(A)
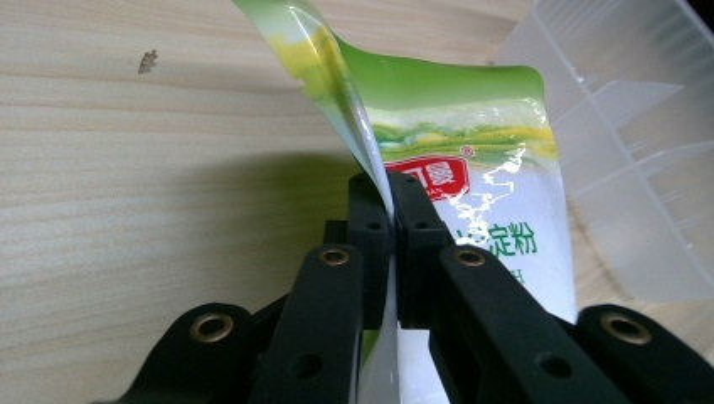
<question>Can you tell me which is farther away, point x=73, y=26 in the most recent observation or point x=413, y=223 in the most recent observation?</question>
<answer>point x=73, y=26 in the most recent observation</answer>
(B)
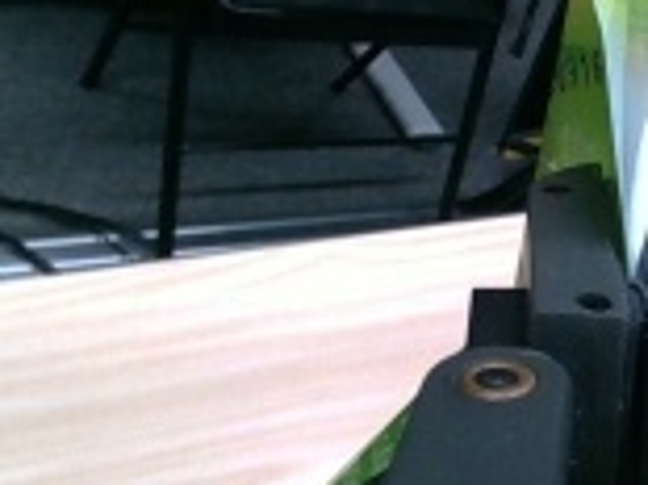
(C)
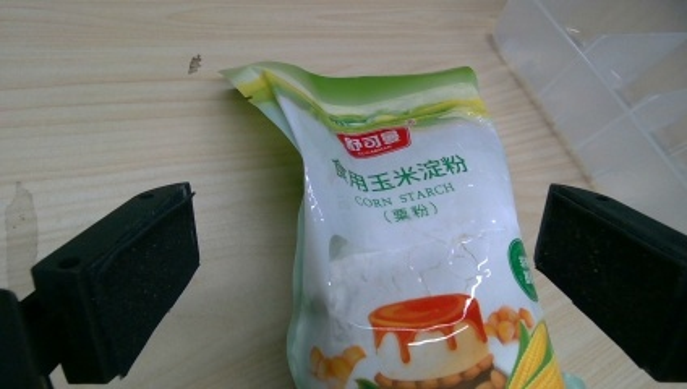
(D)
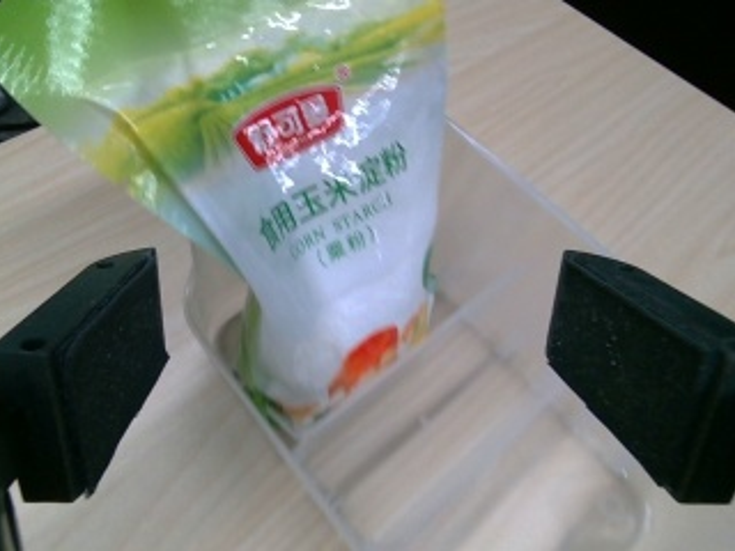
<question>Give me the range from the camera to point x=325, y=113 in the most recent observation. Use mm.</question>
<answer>~166 millimetres</answer>
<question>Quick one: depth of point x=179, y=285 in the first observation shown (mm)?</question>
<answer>~130 millimetres</answer>
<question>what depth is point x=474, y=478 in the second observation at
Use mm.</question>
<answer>~64 millimetres</answer>
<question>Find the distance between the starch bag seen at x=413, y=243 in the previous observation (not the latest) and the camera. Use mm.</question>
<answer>~138 millimetres</answer>
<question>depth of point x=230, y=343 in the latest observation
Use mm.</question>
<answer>~258 millimetres</answer>
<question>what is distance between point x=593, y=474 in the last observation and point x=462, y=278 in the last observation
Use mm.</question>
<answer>~117 millimetres</answer>
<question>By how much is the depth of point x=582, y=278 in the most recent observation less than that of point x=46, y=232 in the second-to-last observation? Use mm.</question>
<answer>47 millimetres</answer>
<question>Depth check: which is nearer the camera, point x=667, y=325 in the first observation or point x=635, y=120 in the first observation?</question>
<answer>point x=667, y=325 in the first observation</answer>
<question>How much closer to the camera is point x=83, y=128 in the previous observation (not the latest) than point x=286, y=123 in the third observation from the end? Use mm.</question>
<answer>1415 millimetres</answer>
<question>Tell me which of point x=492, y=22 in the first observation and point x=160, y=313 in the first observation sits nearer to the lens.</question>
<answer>point x=160, y=313 in the first observation</answer>
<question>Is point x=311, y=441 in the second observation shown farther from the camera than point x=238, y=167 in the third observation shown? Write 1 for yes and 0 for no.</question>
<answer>1</answer>
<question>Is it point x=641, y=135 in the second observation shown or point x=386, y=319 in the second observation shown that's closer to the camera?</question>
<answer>point x=641, y=135 in the second observation shown</answer>
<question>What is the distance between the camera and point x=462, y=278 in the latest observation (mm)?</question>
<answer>~279 millimetres</answer>
